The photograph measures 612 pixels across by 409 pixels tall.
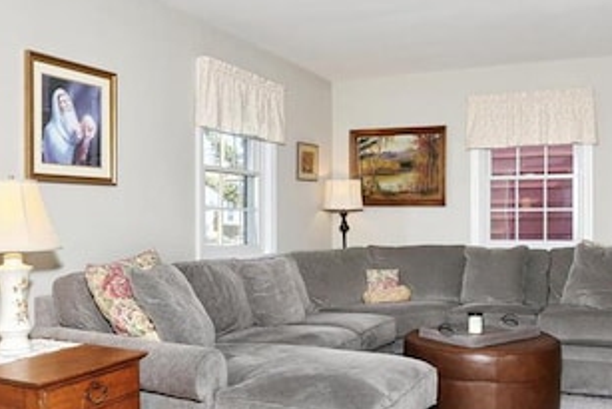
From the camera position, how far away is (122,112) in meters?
3.72

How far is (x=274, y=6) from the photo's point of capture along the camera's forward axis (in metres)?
4.05

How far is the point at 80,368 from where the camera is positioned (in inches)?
94.0

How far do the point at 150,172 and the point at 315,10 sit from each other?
1427 millimetres

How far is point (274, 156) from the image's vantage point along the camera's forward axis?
17.1 feet

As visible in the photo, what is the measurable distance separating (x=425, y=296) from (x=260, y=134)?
186 cm

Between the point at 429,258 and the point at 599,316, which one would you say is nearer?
the point at 599,316

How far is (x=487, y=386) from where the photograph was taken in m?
3.38

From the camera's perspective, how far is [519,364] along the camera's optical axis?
3.38 meters

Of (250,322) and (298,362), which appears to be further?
(250,322)

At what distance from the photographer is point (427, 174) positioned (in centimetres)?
583

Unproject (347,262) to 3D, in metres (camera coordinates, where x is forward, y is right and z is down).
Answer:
(5.23, 0.35, 0.47)

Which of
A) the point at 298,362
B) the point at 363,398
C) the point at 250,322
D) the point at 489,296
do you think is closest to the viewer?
the point at 363,398

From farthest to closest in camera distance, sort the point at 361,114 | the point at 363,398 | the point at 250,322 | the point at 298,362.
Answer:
the point at 361,114 > the point at 250,322 > the point at 298,362 > the point at 363,398

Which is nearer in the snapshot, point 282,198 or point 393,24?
point 393,24

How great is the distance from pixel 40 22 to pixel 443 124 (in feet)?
11.7

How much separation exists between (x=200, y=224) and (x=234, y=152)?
2.60ft

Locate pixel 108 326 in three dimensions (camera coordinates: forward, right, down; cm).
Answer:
(312, -92, 58)

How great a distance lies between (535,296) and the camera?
16.1 ft

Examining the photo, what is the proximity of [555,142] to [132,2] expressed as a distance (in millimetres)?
3422

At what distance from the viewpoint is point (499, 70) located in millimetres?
5546

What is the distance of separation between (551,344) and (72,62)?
2973mm

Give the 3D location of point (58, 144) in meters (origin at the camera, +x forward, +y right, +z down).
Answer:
(3.31, -1.21, -0.29)
